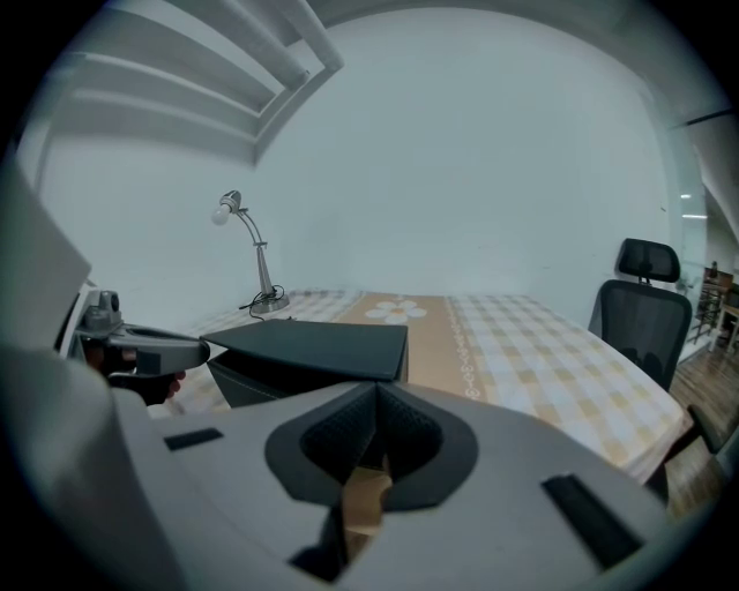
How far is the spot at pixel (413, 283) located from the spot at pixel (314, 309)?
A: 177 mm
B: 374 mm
B
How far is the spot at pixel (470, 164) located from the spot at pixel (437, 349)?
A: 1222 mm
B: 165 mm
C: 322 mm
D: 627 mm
D
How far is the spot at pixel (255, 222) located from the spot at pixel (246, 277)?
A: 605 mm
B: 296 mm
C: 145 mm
B
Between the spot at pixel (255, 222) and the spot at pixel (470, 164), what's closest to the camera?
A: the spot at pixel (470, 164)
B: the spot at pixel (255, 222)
A
